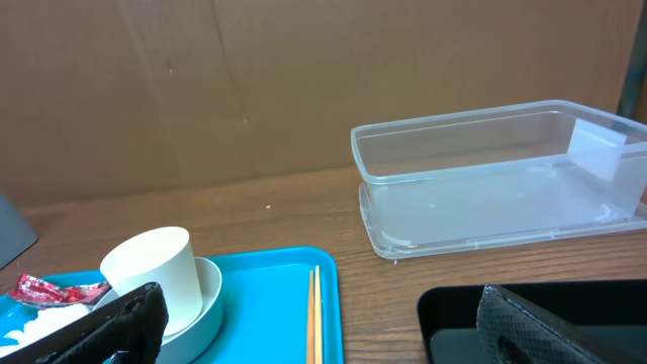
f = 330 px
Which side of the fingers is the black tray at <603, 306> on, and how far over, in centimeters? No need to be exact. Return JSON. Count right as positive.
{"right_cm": 22}
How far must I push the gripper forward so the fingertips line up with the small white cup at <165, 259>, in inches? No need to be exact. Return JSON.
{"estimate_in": 6}
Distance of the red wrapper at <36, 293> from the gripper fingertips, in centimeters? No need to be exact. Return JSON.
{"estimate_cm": 43}
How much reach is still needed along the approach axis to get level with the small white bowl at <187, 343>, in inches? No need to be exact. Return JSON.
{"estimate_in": 5}
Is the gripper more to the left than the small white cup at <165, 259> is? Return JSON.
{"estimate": false}
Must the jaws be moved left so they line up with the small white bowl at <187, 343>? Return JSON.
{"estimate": true}
